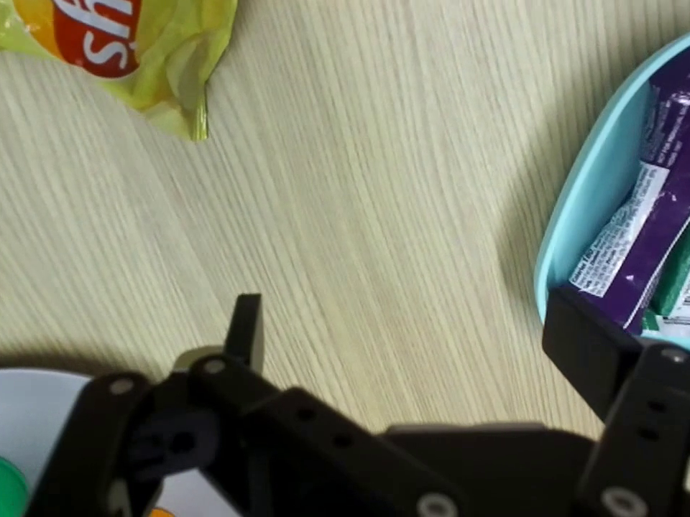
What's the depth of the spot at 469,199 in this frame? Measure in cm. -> 27.8 centimetres
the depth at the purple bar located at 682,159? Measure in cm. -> 24.4 centimetres
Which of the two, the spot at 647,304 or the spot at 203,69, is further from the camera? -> The spot at 647,304
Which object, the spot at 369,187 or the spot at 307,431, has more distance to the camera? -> The spot at 369,187
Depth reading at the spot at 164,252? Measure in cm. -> 28.1 centimetres
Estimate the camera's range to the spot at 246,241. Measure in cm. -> 28.1 centimetres
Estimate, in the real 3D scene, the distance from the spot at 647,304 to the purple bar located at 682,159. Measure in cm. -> 8.0 centimetres
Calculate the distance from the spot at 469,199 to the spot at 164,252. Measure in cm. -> 16.5 centimetres
